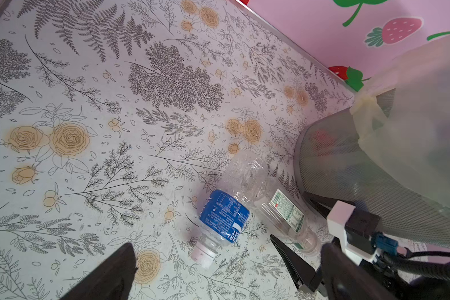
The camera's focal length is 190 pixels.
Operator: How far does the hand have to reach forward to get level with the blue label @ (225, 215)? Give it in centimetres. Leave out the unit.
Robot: 12.6
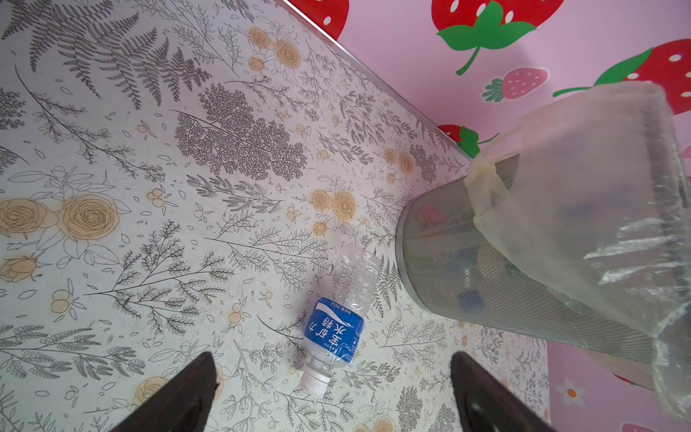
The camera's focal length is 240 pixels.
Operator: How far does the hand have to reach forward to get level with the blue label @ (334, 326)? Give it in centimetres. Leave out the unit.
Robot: 11.4
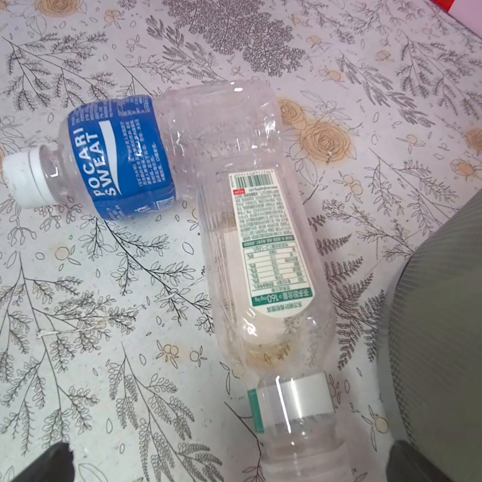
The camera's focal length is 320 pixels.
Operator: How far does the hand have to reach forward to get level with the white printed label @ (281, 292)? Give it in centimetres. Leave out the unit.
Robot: 6.8
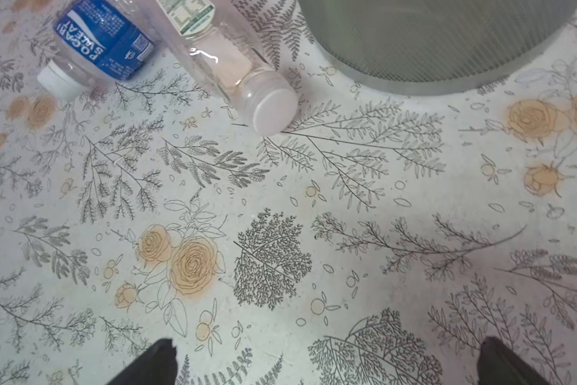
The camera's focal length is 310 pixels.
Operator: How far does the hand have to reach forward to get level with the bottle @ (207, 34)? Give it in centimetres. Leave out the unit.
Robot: 17.9
